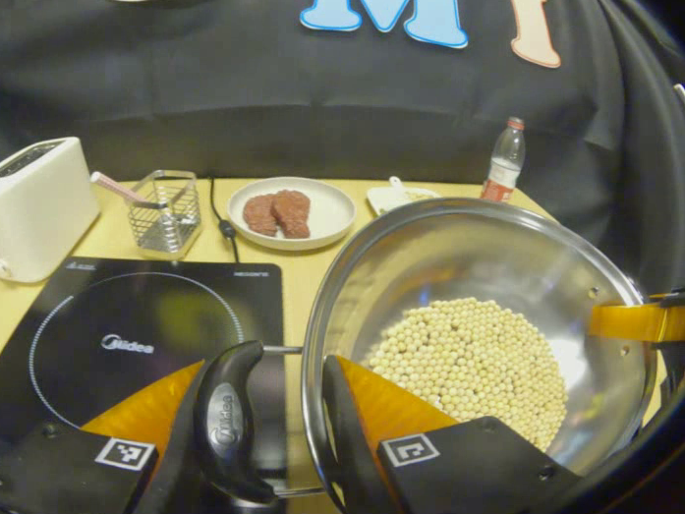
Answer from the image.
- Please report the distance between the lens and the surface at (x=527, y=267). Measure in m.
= 0.248
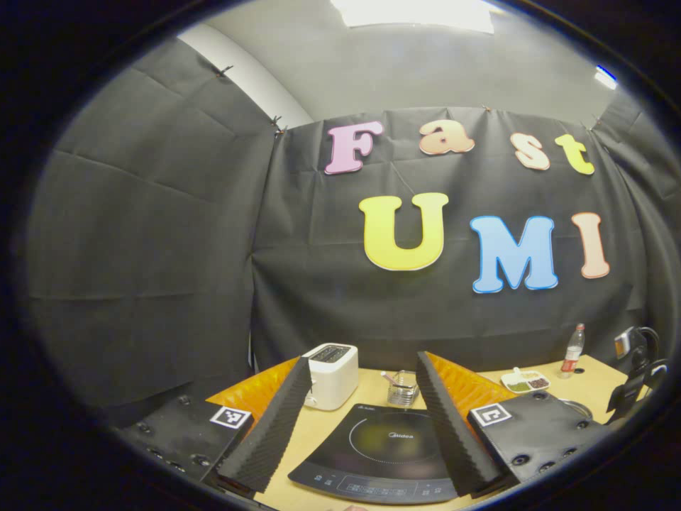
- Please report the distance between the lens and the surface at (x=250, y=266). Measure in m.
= 1.011
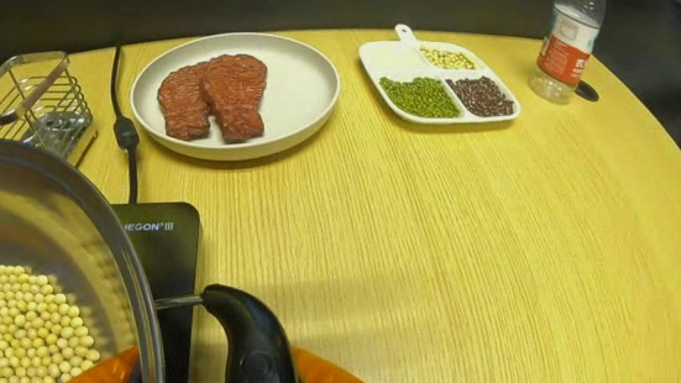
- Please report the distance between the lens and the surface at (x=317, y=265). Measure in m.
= 0.272
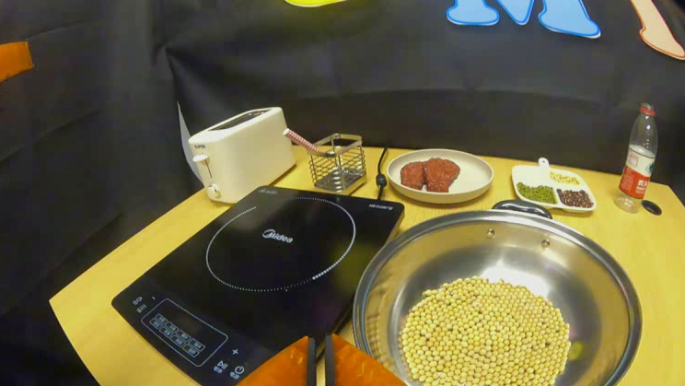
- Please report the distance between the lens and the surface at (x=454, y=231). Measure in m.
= 0.301
